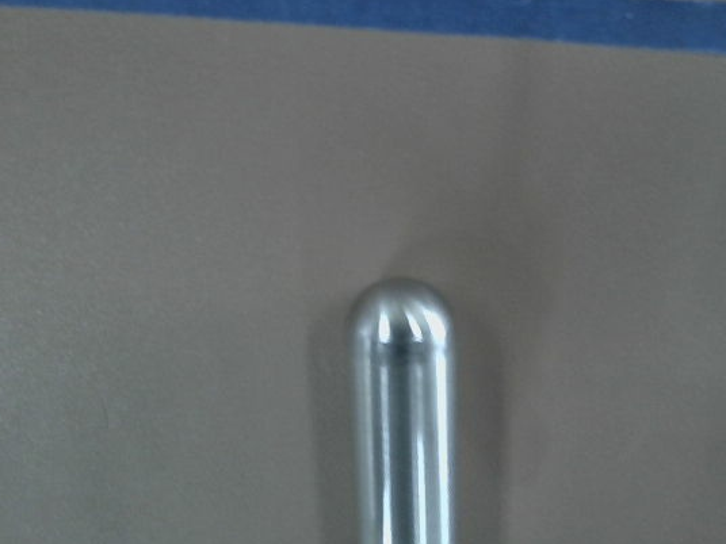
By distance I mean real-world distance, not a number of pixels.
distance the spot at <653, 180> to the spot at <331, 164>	3 inches.
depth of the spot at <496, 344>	6 inches.
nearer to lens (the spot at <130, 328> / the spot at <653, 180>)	The spot at <653, 180>.
